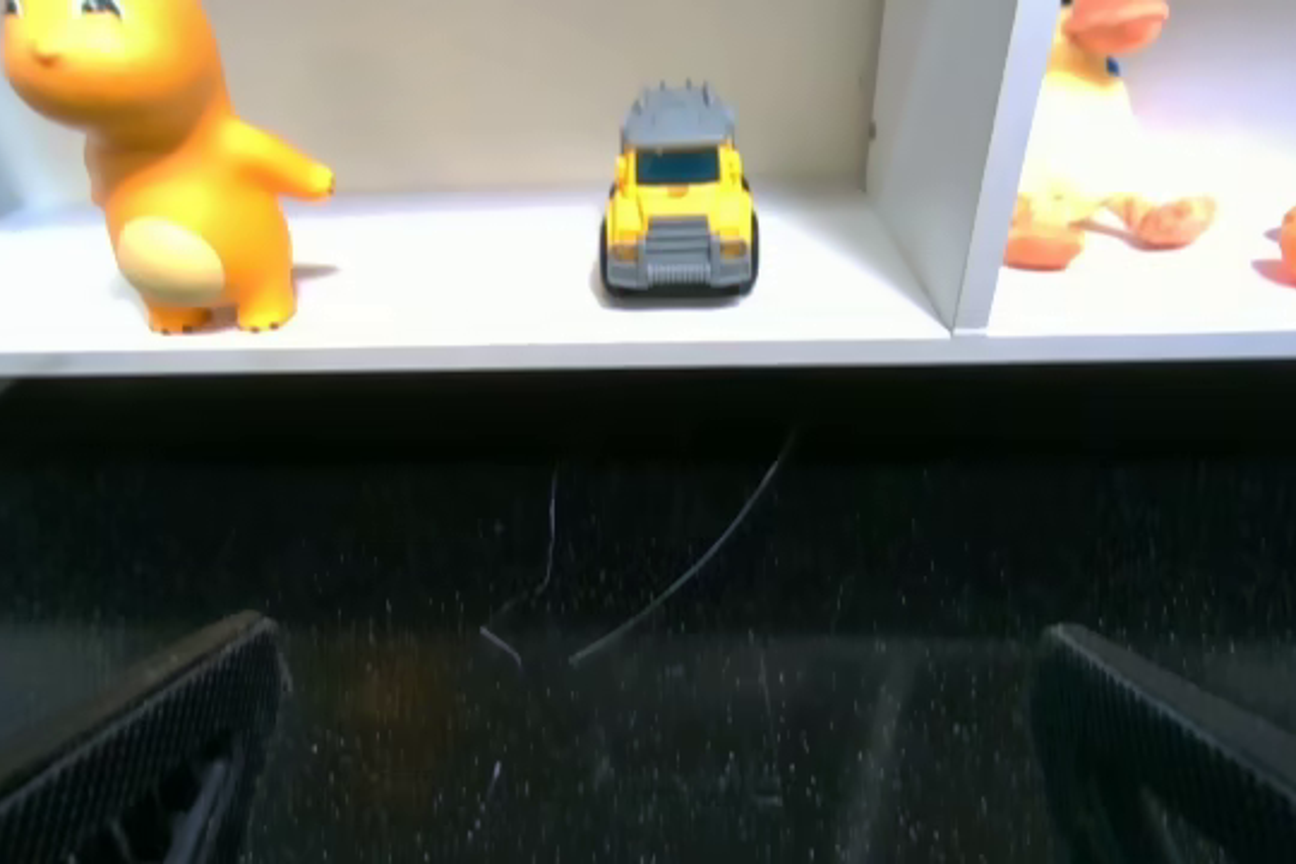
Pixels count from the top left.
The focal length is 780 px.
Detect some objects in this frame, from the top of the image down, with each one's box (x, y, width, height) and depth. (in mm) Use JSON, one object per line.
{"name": "orange dinosaur figurine", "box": [2, 0, 332, 334], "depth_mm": 296}
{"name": "plush duck toy", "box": [1006, 0, 208, 271], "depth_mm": 343}
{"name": "yellow toy truck", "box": [600, 82, 158, 216], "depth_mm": 305}

